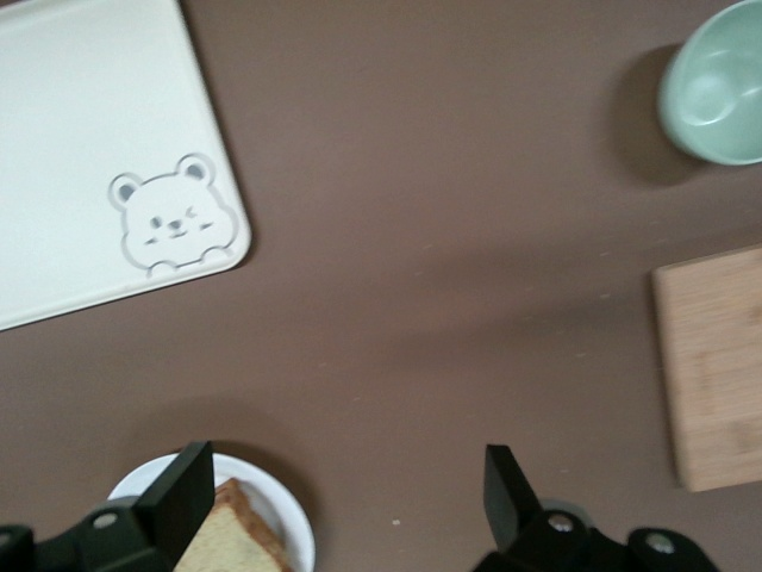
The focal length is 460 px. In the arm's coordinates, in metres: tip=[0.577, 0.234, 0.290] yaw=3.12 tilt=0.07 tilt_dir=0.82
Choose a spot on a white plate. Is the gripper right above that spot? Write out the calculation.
White plate: pixel (276, 505)
Where the gripper would land: (384, 297)
Error right in the picture ≈ -0.115 m
Error up in the picture ≈ -0.216 m
Picture right, in the arm's axes = (cos(yaw), sin(yaw)) = (cos(3.12), sin(3.12)) = (-1.000, 0.022)
Picture up, in the arm's axes = (-sin(yaw), cos(yaw)) = (-0.022, -1.000)
Move = error right × picture right + error up × picture up = -0.115 × (-1.000, 0.022) + (-0.216) × (-0.022, -1.000) = (0.120, 0.213) m
New position = tip + move = (0.577, 0.234) + (0.120, 0.213) = (0.697, 0.447) m
Length of the move = √(0.120² + 0.213²) = 0.244 m
Lined up (within 0.02 m)? 0.244 ≥ 0.02, so no
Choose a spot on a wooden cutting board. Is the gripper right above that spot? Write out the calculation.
Wooden cutting board: pixel (707, 297)
Where the gripper would land: (384, 297)
Error right in the picture ≈ 0.304 m
Error up in the picture ≈ 0.001 m
Picture right, in the arm's axes = (cos(yaw), sin(yaw)) = (cos(3.12), sin(3.12)) = (-1.000, 0.022)
Picture up, in the arm's axes = (-sin(yaw), cos(yaw)) = (-0.022, -1.000)
Move = error right × picture right + error up × picture up = 0.304 × (-1.000, 0.022) + 0.001 × (-0.022, -1.000) = (-0.304, 0.006) m
New position = tip + move = (0.577, 0.234) + (-0.304, 0.006) = (0.273, 0.240) m
Length of the move = √((-0.304)² + 0.006²) = 0.304 m
Lined up (within 0.02 m)? 0.304 ≥ 0.02, so no
